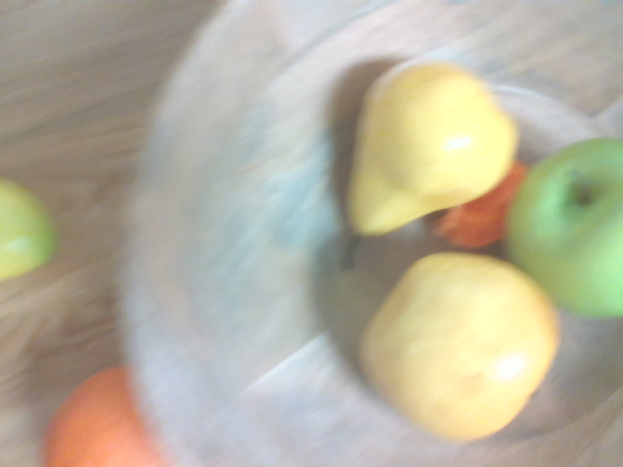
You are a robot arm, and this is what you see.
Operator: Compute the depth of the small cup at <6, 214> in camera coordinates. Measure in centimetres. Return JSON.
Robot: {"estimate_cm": null}
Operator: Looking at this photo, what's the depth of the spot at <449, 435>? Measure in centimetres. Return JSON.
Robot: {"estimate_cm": 24.3}
